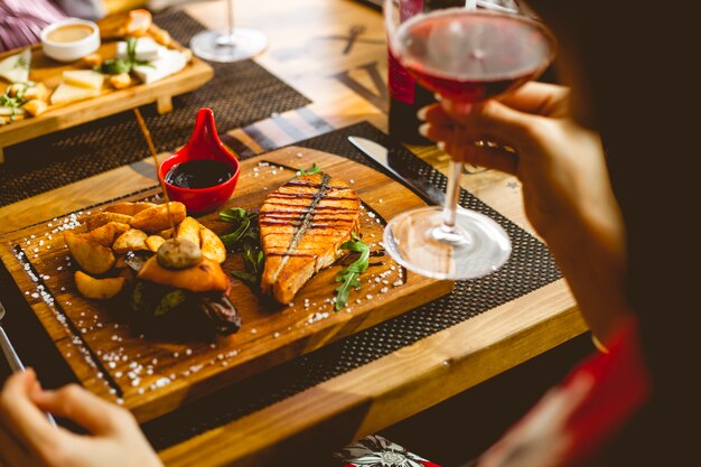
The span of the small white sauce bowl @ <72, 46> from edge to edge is 7.0 cm.
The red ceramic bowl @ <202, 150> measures 7.7 cm across.
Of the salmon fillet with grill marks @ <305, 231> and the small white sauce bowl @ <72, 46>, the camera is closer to the salmon fillet with grill marks.
